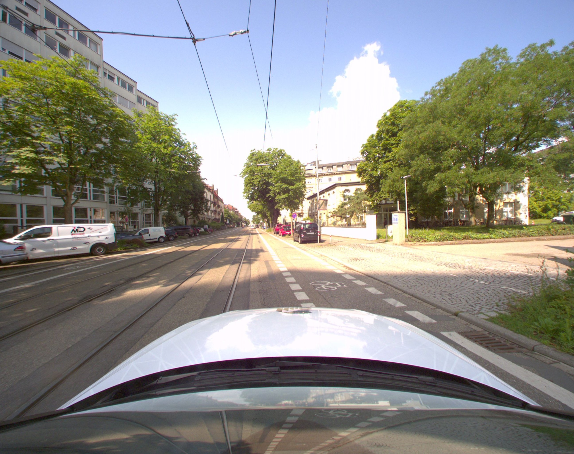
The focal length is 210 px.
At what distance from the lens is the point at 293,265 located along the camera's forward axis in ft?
27.4

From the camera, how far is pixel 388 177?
21396 millimetres

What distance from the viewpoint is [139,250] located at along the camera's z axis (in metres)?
15.6

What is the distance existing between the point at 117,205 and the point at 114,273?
32674 millimetres

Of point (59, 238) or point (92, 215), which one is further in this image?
point (92, 215)

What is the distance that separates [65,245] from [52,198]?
54.6 feet

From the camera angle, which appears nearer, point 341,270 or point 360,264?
point 341,270

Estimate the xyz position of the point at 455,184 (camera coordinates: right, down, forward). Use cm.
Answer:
(1155, -284, 1505)

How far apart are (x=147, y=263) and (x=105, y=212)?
26686mm

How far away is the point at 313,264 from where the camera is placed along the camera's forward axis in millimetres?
8592

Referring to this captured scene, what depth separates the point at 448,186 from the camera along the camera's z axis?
15706 mm

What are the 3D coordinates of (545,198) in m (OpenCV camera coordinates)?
(45.09, -4.75, 38.09)

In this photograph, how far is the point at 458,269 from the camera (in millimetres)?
6713

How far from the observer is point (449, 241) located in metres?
12.5

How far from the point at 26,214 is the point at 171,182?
511 inches

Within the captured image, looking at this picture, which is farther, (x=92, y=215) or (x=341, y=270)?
(x=92, y=215)

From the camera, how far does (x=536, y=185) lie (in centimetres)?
1355

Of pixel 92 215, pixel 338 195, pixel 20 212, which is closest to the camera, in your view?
pixel 20 212

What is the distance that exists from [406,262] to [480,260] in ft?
8.30

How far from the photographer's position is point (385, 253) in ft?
35.1

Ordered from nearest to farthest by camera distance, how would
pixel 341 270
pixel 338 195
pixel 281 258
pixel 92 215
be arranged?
pixel 341 270 < pixel 281 258 < pixel 92 215 < pixel 338 195

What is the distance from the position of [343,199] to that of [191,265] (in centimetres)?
3223

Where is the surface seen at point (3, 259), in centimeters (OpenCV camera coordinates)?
(-1219, 143, 911)
